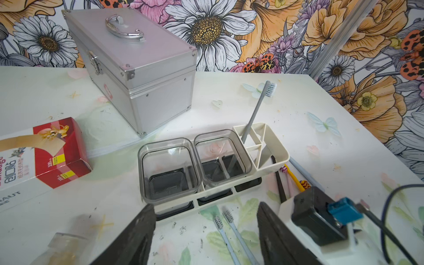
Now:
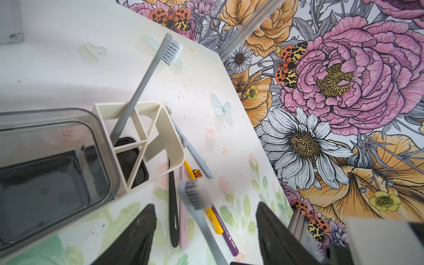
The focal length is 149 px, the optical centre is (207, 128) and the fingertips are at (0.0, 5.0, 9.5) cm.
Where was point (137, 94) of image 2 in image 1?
[252, 118]
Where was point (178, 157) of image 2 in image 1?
[284, 156]
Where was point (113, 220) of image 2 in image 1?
[243, 206]
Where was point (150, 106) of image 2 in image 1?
[259, 125]
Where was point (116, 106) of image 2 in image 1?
[241, 127]
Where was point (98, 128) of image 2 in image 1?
[236, 138]
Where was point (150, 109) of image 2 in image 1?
[259, 127]
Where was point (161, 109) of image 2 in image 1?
[266, 126]
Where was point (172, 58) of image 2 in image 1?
[271, 92]
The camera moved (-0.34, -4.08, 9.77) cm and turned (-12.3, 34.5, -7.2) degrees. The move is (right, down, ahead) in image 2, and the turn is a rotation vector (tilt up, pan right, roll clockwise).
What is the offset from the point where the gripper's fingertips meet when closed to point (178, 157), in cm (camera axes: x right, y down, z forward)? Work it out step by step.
Match in image 1: (284, 156)
Lens distortion: small
Without the rotation = (284, 156) rotated by (12.3, -34.5, 7.2) degrees = (186, 125)
Parallax in y = 125 − 157 = -32 px
Pixels from centre = 125 − 128 = -3 px
Depth = (focal length × move down − pixels from centre × move ahead) ÷ parallax = (149 × (-4.08) − (-3) × 9.77) ÷ (-32) = (-607.92 − (-29.31)) ÷ (-32) = -578.61 ÷ (-32) = 18.1 cm
Right of the camera ≈ -3.5 cm
Down from the camera ≈ 3.3 cm
From the fingertips = (right, down, depth) − fingertips = (-3.5, 3.3, 18.1) − (0.0, 5.0, 9.5) = (-3.5, -1.7, 8.6) cm
Would the fingertips close on that exact spot? no
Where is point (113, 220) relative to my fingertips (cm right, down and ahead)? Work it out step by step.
Match in image 1: (243, 206)
Lens distortion: small
Without the rotation = (243, 206) rotated by (12.3, -34.5, 7.2) degrees = (143, 169)
Parallax in y = 169 − 220 = -51 px
Pixels from centre = 169 − 128 = 41 px
Depth = (focal length × move down − pixels from centre × move ahead) ÷ parallax = (149 × (-4.08) − 41 × 9.77) ÷ (-51) = (-607.92 − 400.57) ÷ (-51) = -1008.49 ÷ (-51) = 19.8 cm
Right of the camera ≈ -12.5 cm
Down from the camera ≈ 11.5 cm
From the fingertips = (right, down, depth) − fingertips = (-12.5, 11.5, 19.8) − (0.0, 5.0, 9.5) = (-12.5, 6.5, 10.3) cm
Would the fingertips close on that exact spot? no
